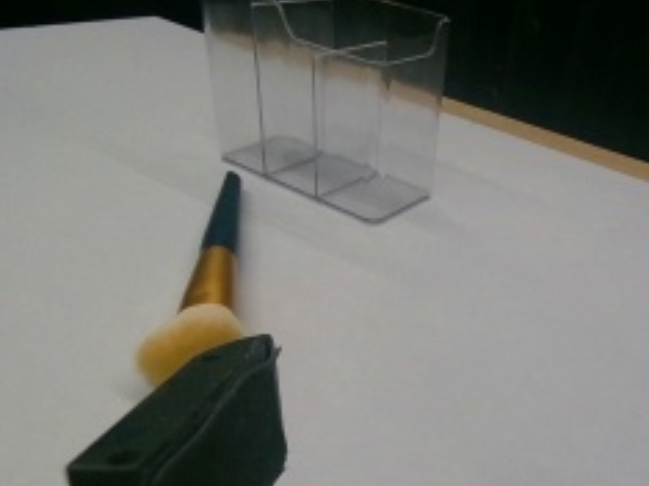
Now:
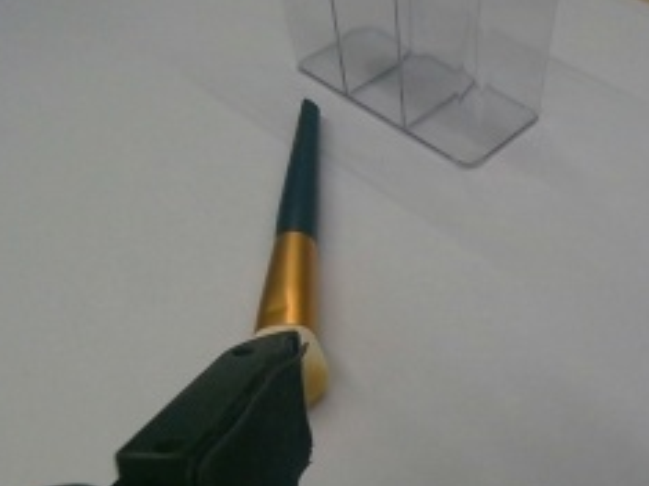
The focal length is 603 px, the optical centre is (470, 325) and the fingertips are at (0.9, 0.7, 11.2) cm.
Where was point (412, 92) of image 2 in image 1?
[325, 175]
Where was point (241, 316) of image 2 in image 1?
[161, 315]
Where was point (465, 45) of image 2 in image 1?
[368, 151]
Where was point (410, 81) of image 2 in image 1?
[322, 169]
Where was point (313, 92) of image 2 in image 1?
[236, 171]
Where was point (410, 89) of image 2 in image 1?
[322, 173]
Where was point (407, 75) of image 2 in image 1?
[320, 166]
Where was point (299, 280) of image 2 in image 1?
[222, 278]
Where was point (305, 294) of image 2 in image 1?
[227, 288]
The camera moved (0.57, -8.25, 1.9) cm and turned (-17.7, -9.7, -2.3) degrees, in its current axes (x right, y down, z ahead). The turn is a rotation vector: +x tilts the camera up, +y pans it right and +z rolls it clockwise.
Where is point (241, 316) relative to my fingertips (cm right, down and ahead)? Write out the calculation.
Same point in image 1: (161, 315)
Lens distortion: small
Corrected for the turn = (161, 315) rotated by (17.7, 9.7, 2.3) degrees = (272, 118)
Shift in y = 118 − 316 = -198 px
Pixels from centre = 118 − 325 = -207 px
Depth = (focal length × move down − pixels from centre × move ahead) ÷ shift = (603 × (-8.25) − (-207) × 1.9) ÷ (-198) = (-4974.75 − (-393.3)) ÷ (-198) = -4581.45 ÷ (-198) = 23.1 cm
Right of the camera = (x − centre x) × depth ÷ focal length = (241 − 470) × 23.1 ÷ 603 = -8.8 cm
Down from the camera = (y − centre y) × depth ÷ focal length = (316 − 325) × 23.1 ÷ 603 = -0.3 cm
Offset = (right, down, depth) − fingertips = (-8.8, -0.3, 23.1) − (0.9, 0.7, 11.2) = (-9.7, -1.0, 11.9) cm
Between the fingers? no
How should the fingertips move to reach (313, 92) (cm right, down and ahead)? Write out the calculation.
Same point in image 1: (236, 171)
Lens distortion: small
Corrected for the turn = (236, 171) rotated by (17.7, 9.7, 2.3) degrees = (335, -46)
Shift in y = -46 − 92 = -138 px
Pixels from centre = -46 − 325 = -371 px
Depth = (focal length × move down − pixels from centre × move ahead) ÷ shift = (603 × (-8.25) − (-371) × 1.9) ÷ (-138) = (-4974.75 − (-704.9)) ÷ (-138) = -4269.85 ÷ (-138) = 30.9 cm
Right of the camera = (x − centre x) × depth ÷ focal length = (313 − 470) × 30.9 ÷ 603 = -8.0 cm
Down from the camera = (y − centre y) × depth ÷ focal length = (92 − 325) × 30.9 ÷ 603 = -11.9 cm
Offset = (right, down, depth) − fingertips = (-8.0, -11.9, 30.9) − (0.9, 0.7, 11.2) = (-8.9, -12.6, 19.7) cm
Between the fingers? no
